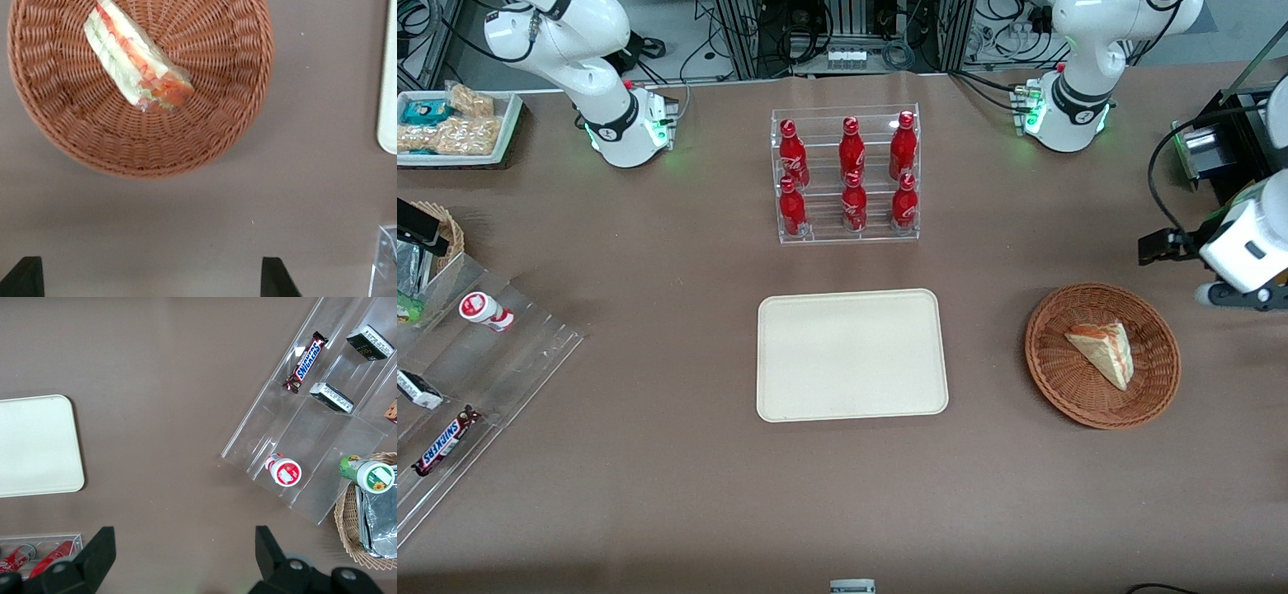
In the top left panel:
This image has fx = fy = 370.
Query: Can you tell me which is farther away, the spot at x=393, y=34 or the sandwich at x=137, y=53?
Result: spot at x=393, y=34
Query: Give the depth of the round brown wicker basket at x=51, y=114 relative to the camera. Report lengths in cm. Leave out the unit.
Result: 43.5
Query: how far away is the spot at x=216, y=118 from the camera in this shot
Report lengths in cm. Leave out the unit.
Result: 47.2
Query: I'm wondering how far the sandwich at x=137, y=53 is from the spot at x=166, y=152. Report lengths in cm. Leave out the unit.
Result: 15.4
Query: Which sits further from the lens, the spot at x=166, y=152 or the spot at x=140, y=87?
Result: spot at x=166, y=152
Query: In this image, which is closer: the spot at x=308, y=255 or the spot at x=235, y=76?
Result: spot at x=235, y=76
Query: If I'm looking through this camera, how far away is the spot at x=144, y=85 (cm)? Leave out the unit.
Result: 34.5
